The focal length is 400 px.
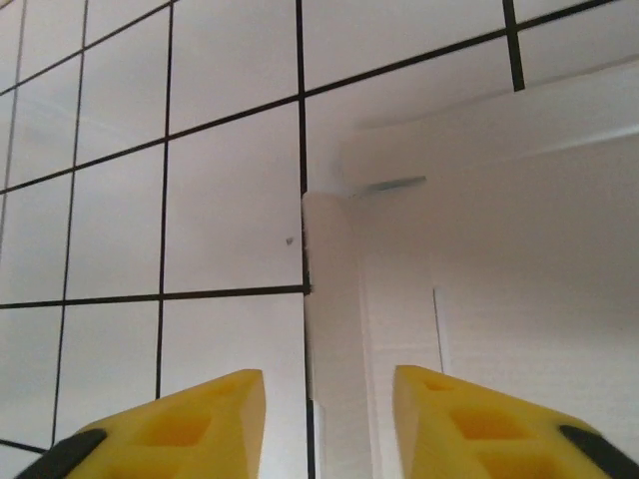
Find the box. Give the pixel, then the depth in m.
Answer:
(499, 249), 0.151 m

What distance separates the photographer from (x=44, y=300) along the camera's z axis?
292 mm

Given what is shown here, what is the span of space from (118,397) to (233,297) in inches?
4.20

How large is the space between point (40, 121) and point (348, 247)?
0.31 metres

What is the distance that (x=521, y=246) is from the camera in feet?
0.49

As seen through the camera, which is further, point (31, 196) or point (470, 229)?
point (31, 196)

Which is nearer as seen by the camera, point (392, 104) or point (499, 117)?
point (499, 117)

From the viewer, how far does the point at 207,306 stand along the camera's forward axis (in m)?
0.22

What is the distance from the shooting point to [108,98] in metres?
0.29

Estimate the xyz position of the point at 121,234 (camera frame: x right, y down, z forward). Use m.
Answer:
(-0.131, -0.006, 0.260)

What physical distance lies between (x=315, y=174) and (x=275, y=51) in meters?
0.08

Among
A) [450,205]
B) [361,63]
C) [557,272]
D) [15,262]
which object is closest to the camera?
[557,272]

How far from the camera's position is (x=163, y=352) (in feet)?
0.75

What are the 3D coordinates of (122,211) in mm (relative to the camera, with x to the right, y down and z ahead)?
(-132, -22, 262)

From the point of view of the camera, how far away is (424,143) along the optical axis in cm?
17.1

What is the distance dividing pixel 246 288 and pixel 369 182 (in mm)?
84

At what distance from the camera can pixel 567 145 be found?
5.72 inches

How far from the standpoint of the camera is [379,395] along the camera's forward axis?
0.17 meters
